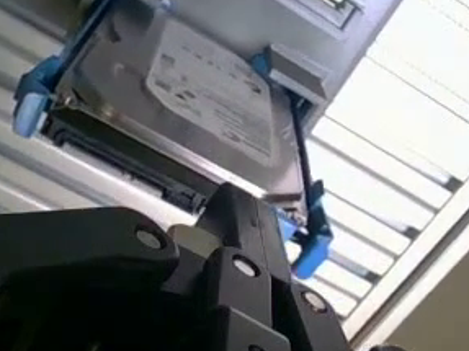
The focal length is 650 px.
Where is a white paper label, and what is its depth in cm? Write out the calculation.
Pixel: (198, 77)
Opposite edges: (157, 56), (274, 125)
Apparent span = √((274 − 157)² + (125 − 56)²) = 136 px
Actual span ≈ 5.8 cm
Distance from the camera = focal length × actual span ÷ apparent span = 650 × 5.8 ÷ 136 = 27.7 cm
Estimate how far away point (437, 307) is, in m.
1.403
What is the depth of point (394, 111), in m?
0.368
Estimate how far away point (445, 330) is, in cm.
143.5
